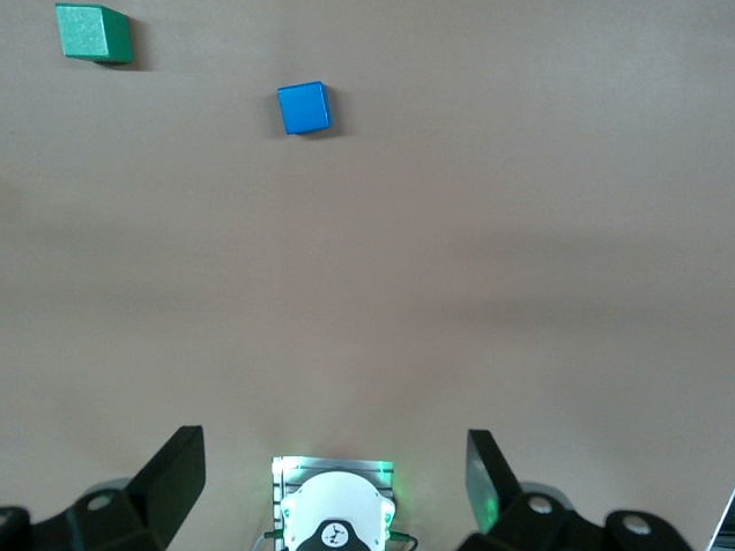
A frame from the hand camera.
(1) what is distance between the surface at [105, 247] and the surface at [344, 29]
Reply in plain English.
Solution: Between the surface at [105, 247] and the surface at [344, 29], the distance is 42 centimetres.
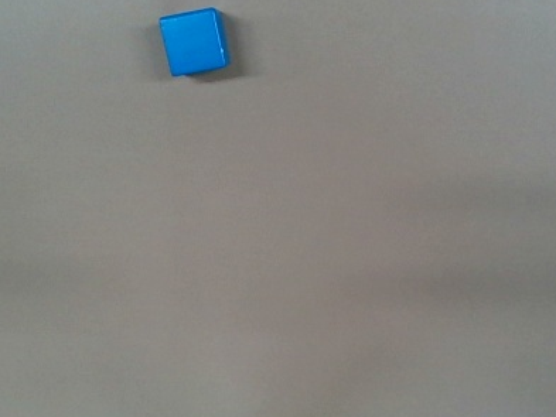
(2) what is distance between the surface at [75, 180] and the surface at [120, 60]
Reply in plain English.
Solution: Between the surface at [75, 180] and the surface at [120, 60], the distance is 13 centimetres.
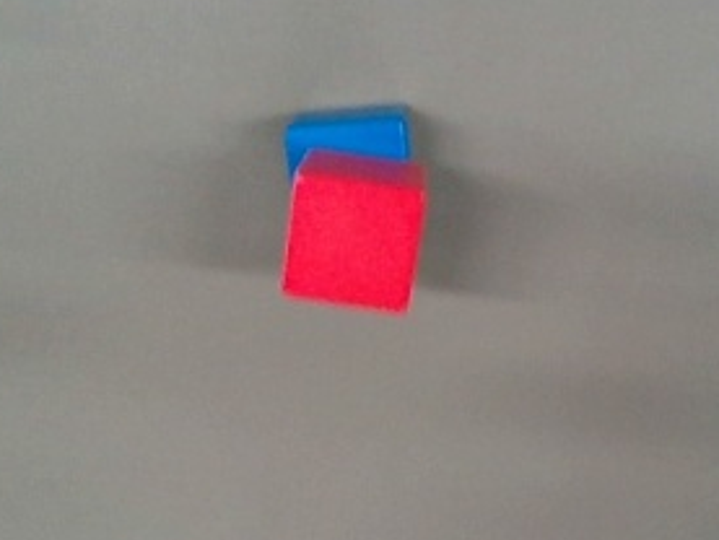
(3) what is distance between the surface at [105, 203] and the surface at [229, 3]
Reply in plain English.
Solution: Between the surface at [105, 203] and the surface at [229, 3], the distance is 11 centimetres.
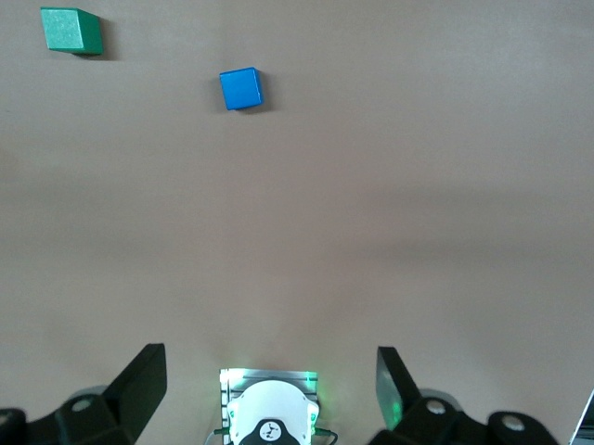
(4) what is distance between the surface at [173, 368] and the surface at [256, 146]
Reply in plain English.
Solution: Between the surface at [173, 368] and the surface at [256, 146], the distance is 47 centimetres.
